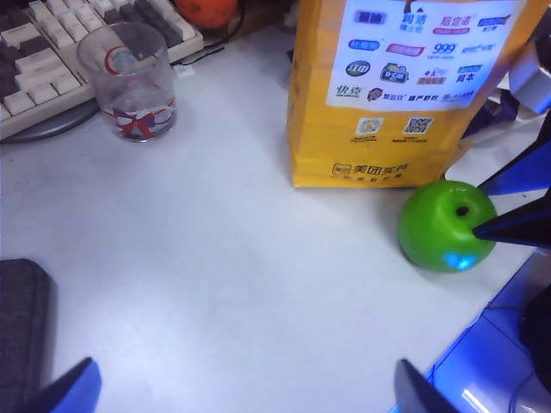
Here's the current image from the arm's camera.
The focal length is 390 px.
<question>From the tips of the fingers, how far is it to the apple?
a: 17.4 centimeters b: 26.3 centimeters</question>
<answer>b</answer>
